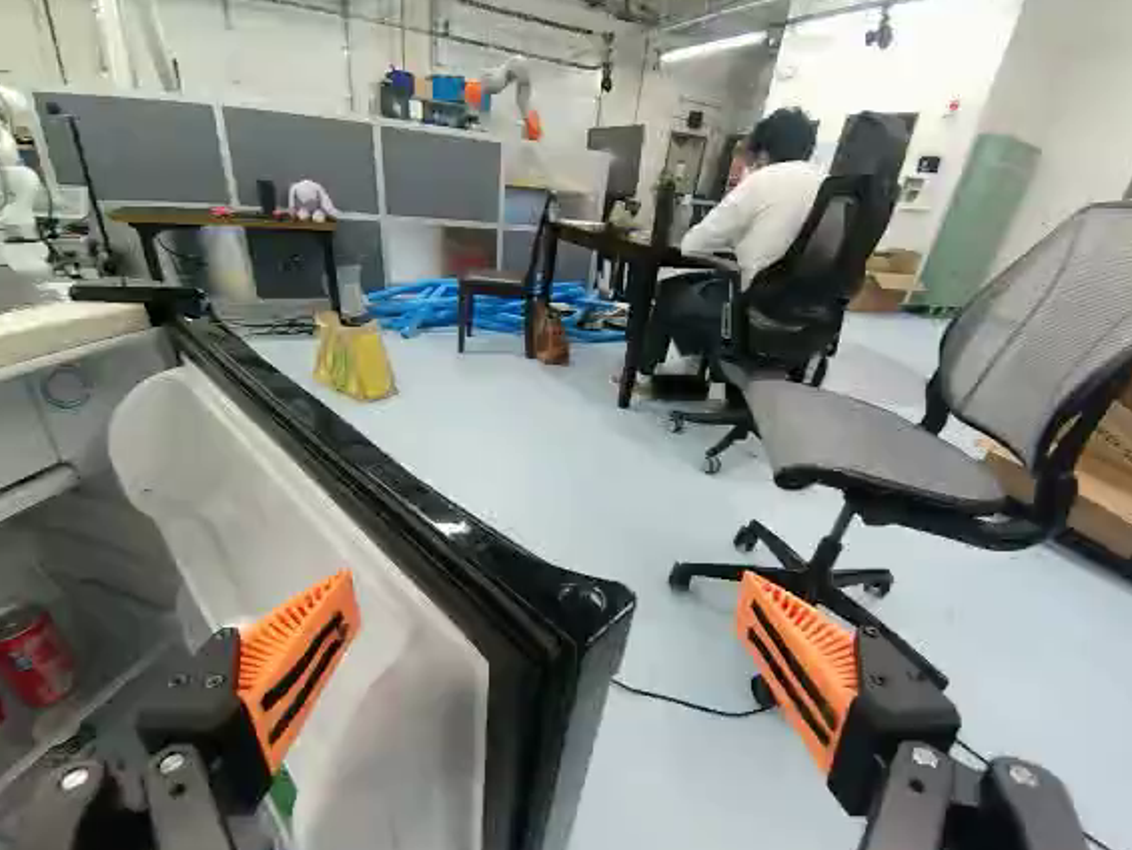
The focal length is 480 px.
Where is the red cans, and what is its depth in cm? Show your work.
Position in the image: (31, 656)
Opposite edges: (2, 611), (60, 698)
Span in the image = √((60 − 2)² + (698 − 611)²) = 105 px
Real span ≈ 10.7 cm
Depth = focal length × real span ÷ span in the image = 480 × 10.7 ÷ 105 = 48.9 cm
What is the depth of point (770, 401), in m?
1.137
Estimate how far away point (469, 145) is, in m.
3.310
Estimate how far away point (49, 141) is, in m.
2.292
